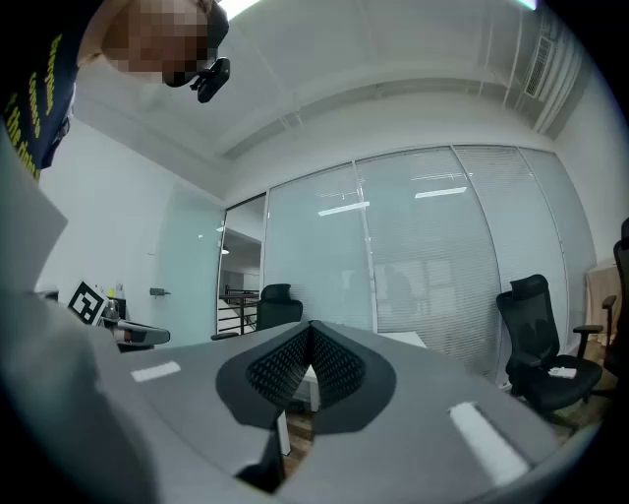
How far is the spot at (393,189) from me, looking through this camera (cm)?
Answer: Estimated at 118.8 cm.
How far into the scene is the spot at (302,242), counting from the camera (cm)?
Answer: 144.5 cm, roughly.
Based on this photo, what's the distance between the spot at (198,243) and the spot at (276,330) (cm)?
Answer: approx 227.8 cm
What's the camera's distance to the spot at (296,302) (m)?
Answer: Roughly 1.205 m from the viewpoint.
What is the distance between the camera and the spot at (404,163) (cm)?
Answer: Its depth is about 119.3 cm.
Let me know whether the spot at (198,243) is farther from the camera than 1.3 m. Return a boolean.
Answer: true
